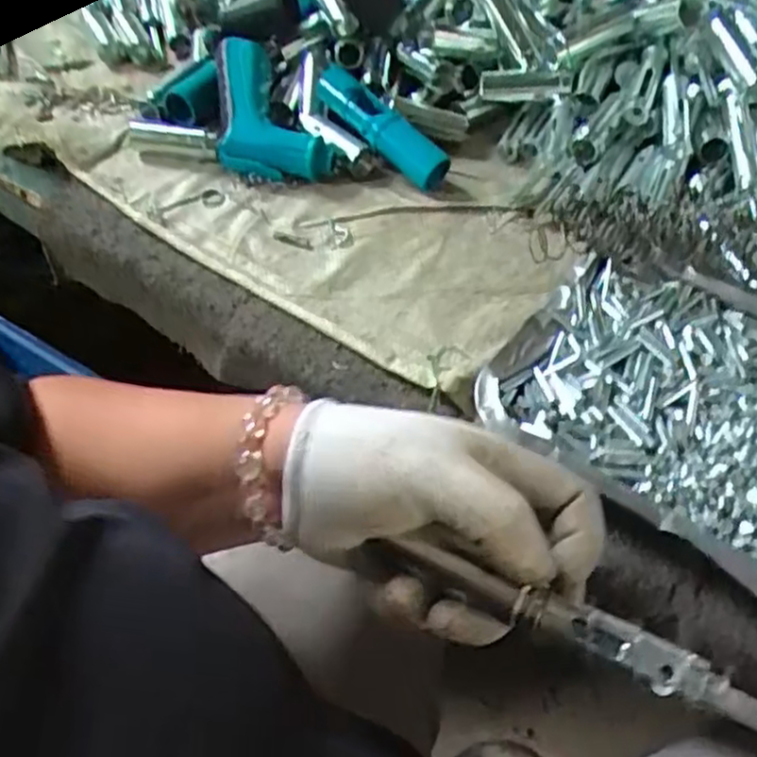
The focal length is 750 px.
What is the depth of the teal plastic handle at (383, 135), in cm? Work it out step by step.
Edge pixels: (319, 74), (442, 179)
True span ≈ 12.1 cm
Span in pixels = √((442 - 319)² + (179 - 74)²) = 162 px
Distance = focal length · true span / span in pixels = 750 · 12.1 / 162 = 56.0 cm
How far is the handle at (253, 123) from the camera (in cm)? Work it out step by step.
Edge pixels: (261, 45), (261, 177)
True span ≈ 10.1 cm
Span in pixels = 177 - 45 = 132 px
Distance = focal length · true span / span in pixels = 750 · 10.1 / 132 = 57.4 cm
